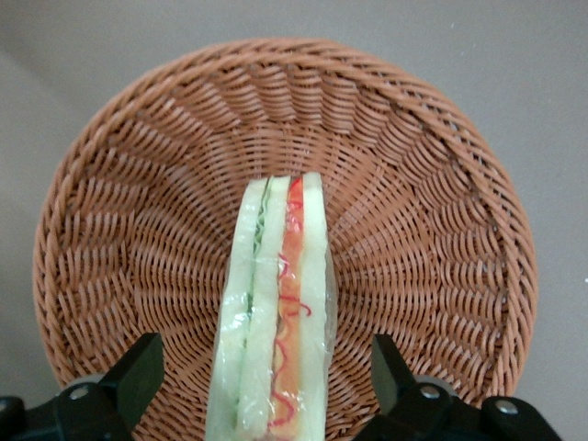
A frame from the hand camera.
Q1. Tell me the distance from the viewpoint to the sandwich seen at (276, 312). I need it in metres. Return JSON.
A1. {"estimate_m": 0.164}

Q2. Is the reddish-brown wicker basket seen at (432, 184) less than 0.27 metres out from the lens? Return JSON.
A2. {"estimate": true}

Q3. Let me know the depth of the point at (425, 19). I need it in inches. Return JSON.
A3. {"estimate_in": 9.1}

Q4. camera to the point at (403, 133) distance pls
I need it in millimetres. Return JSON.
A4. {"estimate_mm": 203}

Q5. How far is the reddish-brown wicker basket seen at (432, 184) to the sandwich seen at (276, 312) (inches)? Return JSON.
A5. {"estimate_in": 4.9}

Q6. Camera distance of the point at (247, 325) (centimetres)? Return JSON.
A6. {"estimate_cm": 16.2}

